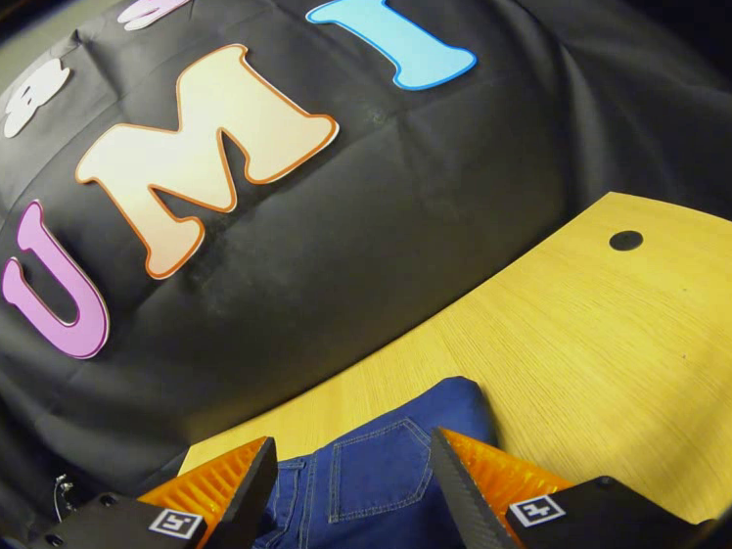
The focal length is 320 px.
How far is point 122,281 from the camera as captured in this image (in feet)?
1.374

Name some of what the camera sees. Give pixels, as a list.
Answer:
- pale wooden table (633, 336)

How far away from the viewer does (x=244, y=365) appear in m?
0.507

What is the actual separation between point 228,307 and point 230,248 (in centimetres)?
11.1

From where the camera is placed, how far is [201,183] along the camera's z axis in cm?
41.4

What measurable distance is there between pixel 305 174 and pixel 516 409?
446mm

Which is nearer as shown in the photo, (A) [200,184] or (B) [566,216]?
(A) [200,184]

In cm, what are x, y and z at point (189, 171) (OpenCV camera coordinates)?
(-26.4, -18.6, 40.5)

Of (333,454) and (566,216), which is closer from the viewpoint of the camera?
(333,454)

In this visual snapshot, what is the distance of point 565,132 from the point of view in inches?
19.54

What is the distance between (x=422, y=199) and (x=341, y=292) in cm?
20.9

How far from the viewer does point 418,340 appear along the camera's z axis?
52.7 cm

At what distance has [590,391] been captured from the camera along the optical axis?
252 mm

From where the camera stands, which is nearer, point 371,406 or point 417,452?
point 417,452

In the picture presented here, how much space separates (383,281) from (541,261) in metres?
0.290

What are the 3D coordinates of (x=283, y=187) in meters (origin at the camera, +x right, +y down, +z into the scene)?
(-0.118, -0.147, 0.437)

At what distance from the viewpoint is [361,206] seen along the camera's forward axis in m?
0.463

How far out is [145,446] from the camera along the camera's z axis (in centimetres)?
49.2
